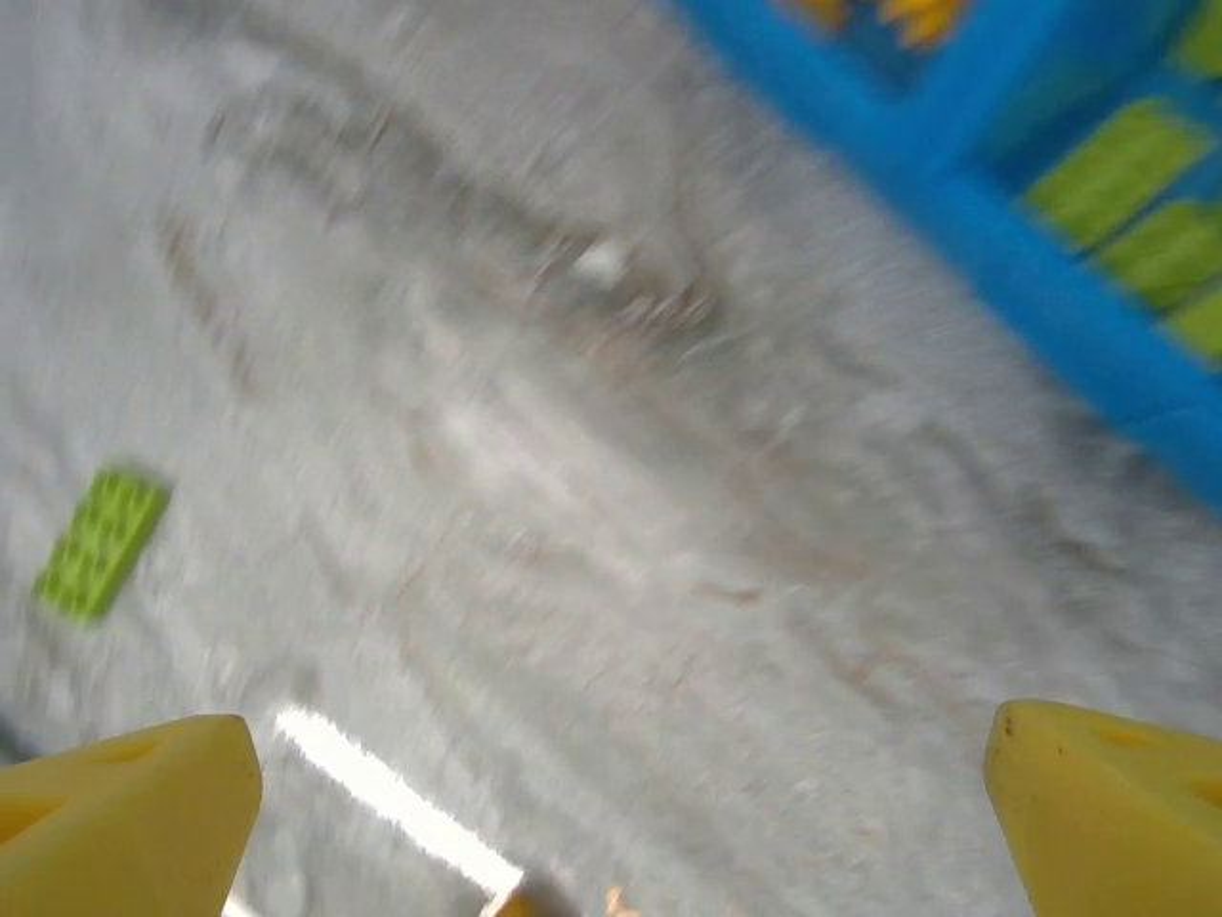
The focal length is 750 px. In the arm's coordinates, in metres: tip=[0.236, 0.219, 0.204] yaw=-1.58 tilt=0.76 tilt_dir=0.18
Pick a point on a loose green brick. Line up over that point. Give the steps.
Loose green brick: at (100, 543)
Where the gripper would land: (712, 706)
Gap right in the image ≈ -0.258 m
Gap up in the image ≈ 0.070 m
Image right, in the arm's axes = (cos(yaw), sin(yaw)) = (cos(-1.58), sin(-1.58)) = (-0.009, -1.000)
Image up, in the arm's axes = (-sin(yaw), cos(yaw)) = (1.000, -0.009)
Move = gap right × image right + gap up × image up = -0.258 × (-0.009, -1.000) + 0.070 × (1.000, -0.009) = (0.072, 0.257) m
New position = tip + move = (0.236, 0.219) + (0.072, 0.257) = (0.308, 0.476) m
Length of the move = √(0.072² + 0.257²) = 0.267 m
Lined up before moving (within 0.02 m)? 0.267 ≥ 0.02, so no
